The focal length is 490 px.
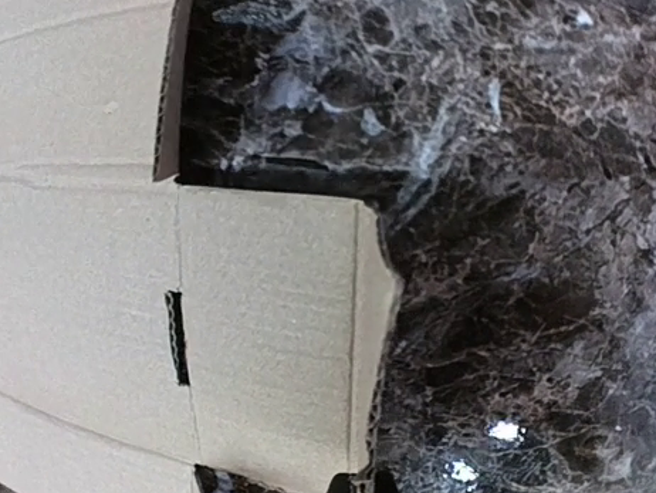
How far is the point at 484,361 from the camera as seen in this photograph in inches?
4.58

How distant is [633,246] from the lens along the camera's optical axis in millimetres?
102

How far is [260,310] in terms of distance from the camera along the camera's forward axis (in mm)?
125

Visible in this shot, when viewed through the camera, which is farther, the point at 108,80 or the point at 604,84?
the point at 108,80

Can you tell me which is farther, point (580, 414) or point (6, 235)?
point (6, 235)

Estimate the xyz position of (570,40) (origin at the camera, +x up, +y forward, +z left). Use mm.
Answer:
(50, 100, -58)

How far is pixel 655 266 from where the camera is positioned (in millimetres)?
101

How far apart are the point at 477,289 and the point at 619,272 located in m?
0.036

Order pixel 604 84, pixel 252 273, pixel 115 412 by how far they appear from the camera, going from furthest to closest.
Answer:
pixel 115 412 > pixel 252 273 > pixel 604 84

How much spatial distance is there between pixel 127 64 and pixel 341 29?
63 mm

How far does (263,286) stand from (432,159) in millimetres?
53

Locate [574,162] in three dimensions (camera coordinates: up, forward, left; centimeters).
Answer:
(2.0, 10.4, -5.8)

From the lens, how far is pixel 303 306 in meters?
0.121

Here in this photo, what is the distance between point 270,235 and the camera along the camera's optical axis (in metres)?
0.121

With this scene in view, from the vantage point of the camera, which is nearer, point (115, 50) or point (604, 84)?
point (604, 84)

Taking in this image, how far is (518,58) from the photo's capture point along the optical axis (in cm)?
10.4

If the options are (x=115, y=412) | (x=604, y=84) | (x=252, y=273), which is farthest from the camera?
(x=115, y=412)

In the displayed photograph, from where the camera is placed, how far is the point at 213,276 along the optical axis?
0.418ft

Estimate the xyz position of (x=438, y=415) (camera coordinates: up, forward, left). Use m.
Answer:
(-0.045, 0.122, -0.029)

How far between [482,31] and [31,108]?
0.143 m

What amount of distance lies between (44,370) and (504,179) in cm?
16.5

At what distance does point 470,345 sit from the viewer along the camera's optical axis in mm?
117

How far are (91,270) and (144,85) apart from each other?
0.192ft
